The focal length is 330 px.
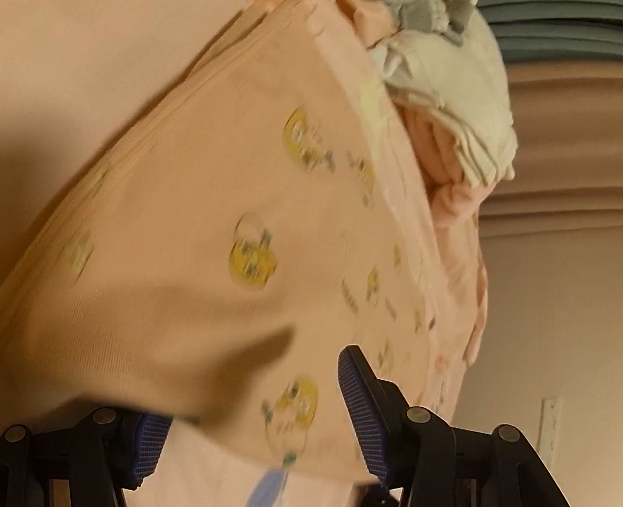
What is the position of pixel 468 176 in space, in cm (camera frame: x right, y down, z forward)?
(21.1, -10.2, 39.0)

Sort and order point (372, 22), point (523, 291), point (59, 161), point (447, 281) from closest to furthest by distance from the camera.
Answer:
point (59, 161) → point (372, 22) → point (447, 281) → point (523, 291)

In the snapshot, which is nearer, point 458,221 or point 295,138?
point 295,138

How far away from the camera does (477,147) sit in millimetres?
376

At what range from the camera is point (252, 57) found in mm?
138

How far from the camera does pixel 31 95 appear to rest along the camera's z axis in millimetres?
60

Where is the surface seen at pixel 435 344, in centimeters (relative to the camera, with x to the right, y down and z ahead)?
(22.7, 15.9, 54.2)

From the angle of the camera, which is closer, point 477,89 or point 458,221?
point 477,89

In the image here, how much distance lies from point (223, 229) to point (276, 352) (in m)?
0.056

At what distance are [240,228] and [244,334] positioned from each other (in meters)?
0.040

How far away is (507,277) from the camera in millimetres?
1444

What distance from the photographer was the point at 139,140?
89mm

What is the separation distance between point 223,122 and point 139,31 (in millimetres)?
54

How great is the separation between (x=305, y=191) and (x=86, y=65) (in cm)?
11.5

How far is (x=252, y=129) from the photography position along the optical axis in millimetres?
132

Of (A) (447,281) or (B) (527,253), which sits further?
(B) (527,253)

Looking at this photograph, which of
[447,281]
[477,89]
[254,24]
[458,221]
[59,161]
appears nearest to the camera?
[59,161]

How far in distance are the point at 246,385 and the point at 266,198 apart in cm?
7.6

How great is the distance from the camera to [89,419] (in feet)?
0.205

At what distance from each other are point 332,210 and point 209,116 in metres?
0.090

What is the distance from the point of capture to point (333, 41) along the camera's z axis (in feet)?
0.805

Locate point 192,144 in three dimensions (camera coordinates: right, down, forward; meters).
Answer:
(-0.041, -0.039, 0.106)

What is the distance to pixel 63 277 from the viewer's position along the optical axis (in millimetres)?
66
